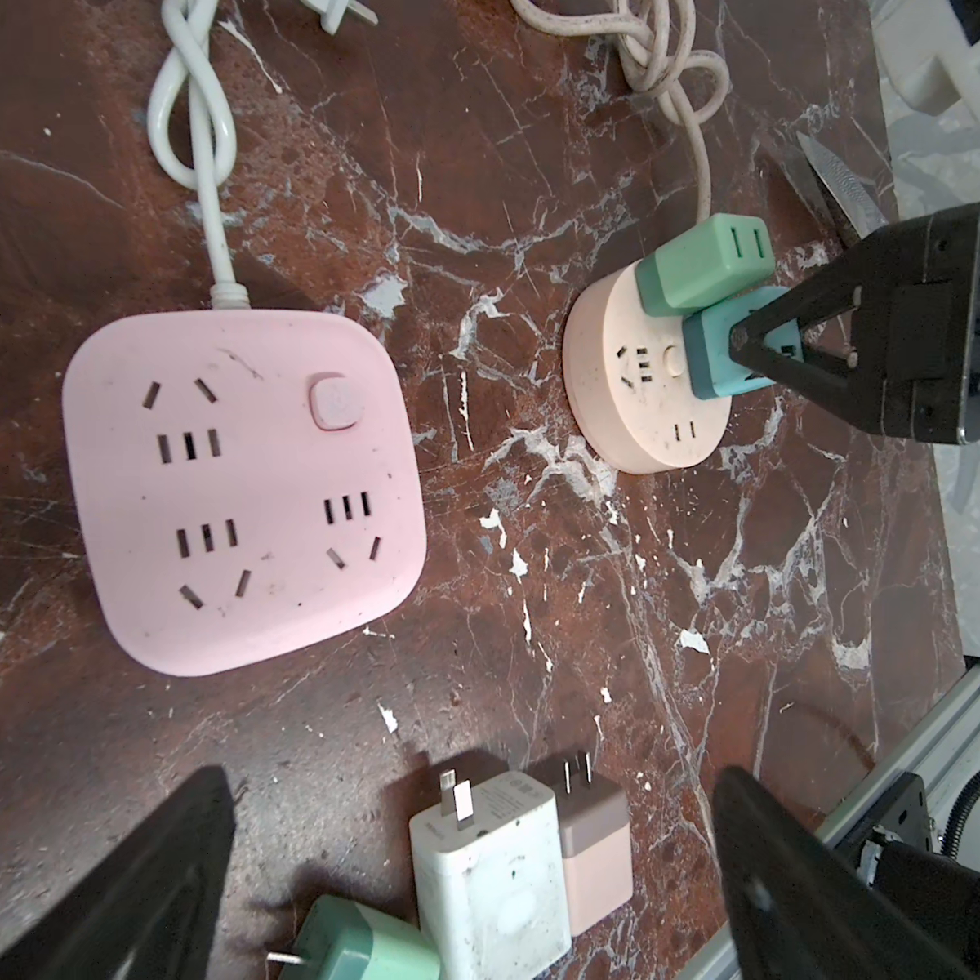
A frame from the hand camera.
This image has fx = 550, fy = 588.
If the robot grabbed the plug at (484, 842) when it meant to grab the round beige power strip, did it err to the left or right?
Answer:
left
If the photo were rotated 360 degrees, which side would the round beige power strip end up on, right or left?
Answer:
right
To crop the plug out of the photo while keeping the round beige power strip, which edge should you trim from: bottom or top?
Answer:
bottom
